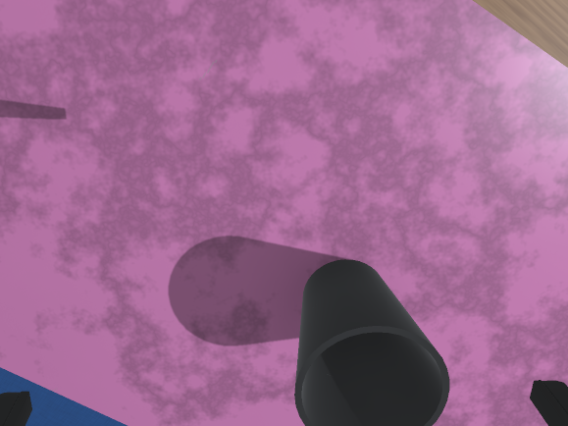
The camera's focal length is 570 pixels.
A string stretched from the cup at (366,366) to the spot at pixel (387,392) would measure 2.1 cm.
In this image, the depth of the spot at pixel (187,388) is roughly 33.9 cm.
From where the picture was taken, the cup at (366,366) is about 29.9 cm away.
